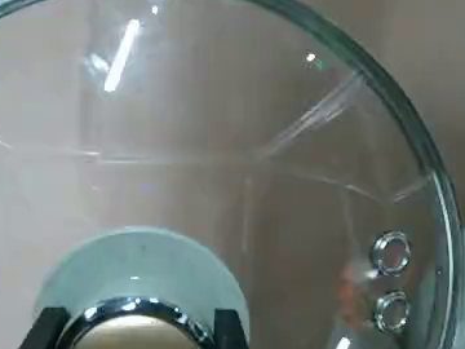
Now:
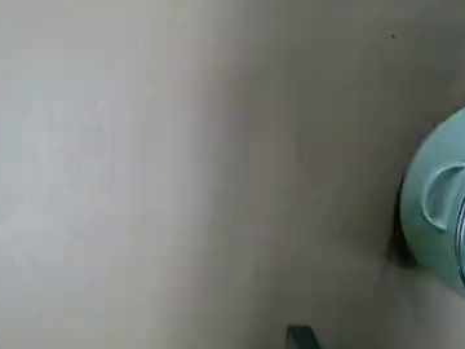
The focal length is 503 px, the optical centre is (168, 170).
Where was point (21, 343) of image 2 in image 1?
out of view
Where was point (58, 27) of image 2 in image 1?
out of view
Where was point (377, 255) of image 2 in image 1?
out of view
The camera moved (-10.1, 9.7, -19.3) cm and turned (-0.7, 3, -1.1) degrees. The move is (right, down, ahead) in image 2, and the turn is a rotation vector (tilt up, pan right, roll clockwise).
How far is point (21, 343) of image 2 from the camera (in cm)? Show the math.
In image 1: out of view, so can't triangulate
Depth by eye ~ 64.9 cm
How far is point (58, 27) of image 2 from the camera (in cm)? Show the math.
In image 1: out of view, so can't triangulate
Depth by eye ~ 56.7 cm
